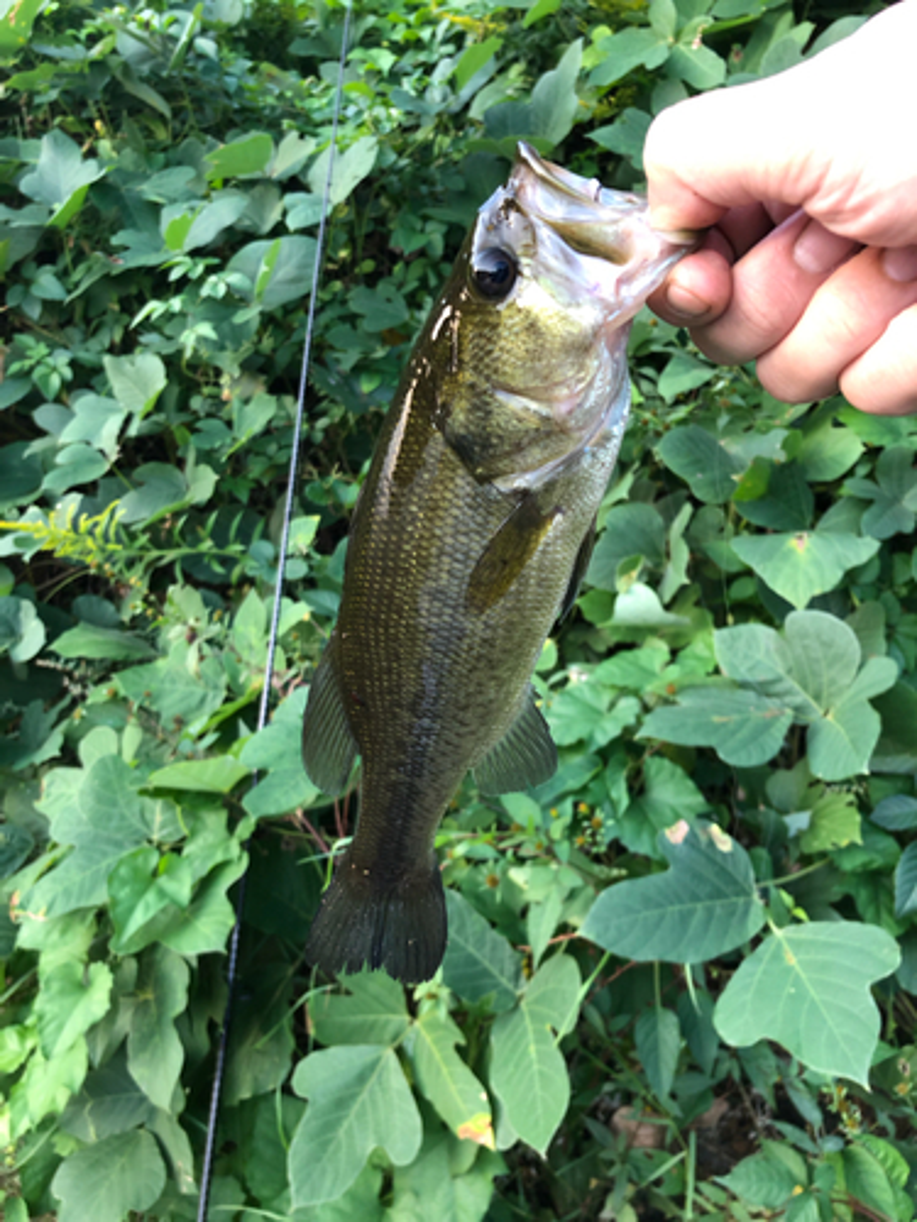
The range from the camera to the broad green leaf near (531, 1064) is 42.5 cm.
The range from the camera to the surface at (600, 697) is 49.0 cm.
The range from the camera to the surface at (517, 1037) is 43.7 cm.
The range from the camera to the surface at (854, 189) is 26.6 cm.
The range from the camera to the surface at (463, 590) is 28.7 cm.
